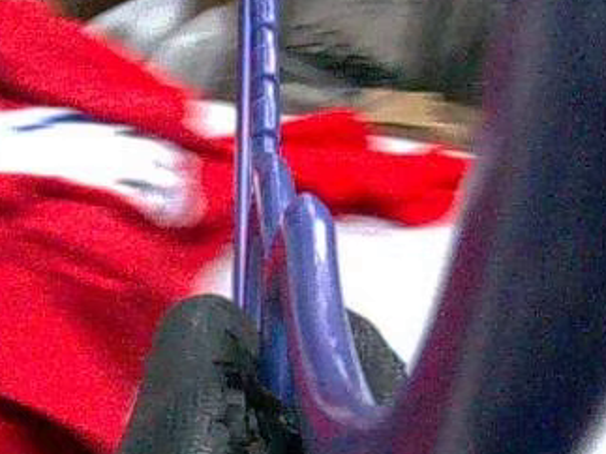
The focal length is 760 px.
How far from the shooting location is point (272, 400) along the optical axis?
71 mm

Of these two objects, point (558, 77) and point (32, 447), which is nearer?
point (558, 77)

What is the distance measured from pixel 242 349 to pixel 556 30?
4.4 centimetres

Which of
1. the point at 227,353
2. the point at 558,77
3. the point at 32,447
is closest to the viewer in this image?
the point at 558,77

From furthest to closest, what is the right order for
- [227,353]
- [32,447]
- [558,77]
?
[32,447] → [227,353] → [558,77]

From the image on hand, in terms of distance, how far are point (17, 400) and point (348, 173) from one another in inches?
16.33

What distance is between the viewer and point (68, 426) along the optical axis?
28.0 centimetres

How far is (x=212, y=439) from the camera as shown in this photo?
0.06 metres

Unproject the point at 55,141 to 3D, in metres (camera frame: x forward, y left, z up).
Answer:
(0.380, 0.125, 0.043)

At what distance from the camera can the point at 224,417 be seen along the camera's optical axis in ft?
0.21

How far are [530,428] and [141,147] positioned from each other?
407 mm

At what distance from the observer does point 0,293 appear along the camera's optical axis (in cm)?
29.0

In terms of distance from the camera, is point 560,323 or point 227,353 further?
point 227,353

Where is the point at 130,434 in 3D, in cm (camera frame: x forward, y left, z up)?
(6.6, 1.5, -1.8)

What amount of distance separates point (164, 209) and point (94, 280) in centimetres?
11.3

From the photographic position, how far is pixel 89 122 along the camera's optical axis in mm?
416

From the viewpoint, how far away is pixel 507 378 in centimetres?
5.0

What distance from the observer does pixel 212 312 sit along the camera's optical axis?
0.270 feet

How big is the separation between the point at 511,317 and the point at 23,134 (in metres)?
0.35

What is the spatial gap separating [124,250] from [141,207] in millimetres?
57

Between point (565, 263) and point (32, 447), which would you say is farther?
point (32, 447)

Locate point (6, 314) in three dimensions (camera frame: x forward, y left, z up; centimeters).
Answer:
(28.5, 11.5, -3.4)

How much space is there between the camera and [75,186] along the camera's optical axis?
353 millimetres
